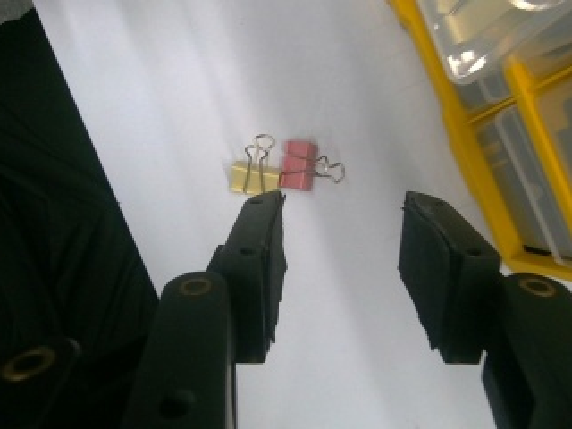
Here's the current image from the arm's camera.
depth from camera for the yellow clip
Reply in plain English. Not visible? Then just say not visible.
That's 0.338 m.
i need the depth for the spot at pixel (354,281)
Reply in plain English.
0.355 m or so.
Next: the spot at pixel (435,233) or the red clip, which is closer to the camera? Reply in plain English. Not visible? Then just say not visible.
The spot at pixel (435,233) is in front.
